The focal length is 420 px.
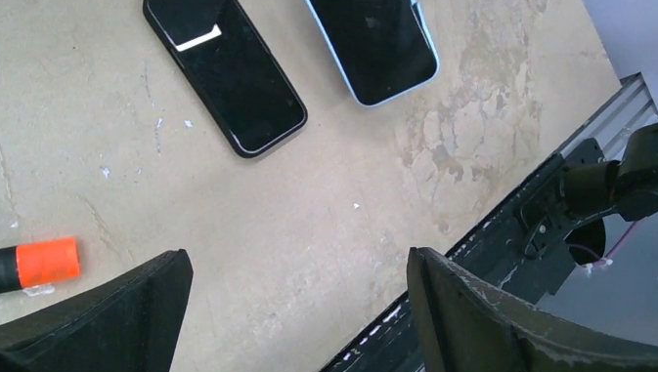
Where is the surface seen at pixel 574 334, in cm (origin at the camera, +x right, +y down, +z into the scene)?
(4.3, 2.6, 7.3)

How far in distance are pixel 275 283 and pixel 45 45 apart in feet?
0.80

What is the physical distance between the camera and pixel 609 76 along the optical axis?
0.64m

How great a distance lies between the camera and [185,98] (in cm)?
33.1

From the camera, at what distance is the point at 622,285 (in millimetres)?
566

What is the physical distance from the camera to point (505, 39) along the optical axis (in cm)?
53.5

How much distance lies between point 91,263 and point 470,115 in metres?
0.41

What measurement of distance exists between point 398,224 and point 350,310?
0.10 meters

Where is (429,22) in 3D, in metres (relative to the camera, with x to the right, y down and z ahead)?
(0.113, -0.184, 0.475)

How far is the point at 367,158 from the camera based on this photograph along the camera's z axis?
0.41 metres

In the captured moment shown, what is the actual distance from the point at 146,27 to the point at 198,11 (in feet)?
0.14

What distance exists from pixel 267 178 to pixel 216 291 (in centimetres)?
10.0

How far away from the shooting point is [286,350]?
34.2 cm

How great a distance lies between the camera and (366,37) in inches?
13.24

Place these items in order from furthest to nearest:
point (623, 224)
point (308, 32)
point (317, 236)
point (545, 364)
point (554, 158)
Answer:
point (623, 224)
point (554, 158)
point (308, 32)
point (317, 236)
point (545, 364)

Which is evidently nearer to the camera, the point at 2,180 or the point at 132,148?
the point at 2,180

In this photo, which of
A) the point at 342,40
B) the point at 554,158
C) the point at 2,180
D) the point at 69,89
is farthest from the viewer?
the point at 554,158

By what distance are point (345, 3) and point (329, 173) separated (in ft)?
0.47

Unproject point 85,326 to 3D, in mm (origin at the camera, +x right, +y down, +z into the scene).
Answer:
(-48, 27, 81)

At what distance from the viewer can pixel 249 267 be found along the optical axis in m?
0.34

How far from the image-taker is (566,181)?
51.2 centimetres

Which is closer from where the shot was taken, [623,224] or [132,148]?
[132,148]

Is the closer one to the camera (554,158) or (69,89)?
(69,89)
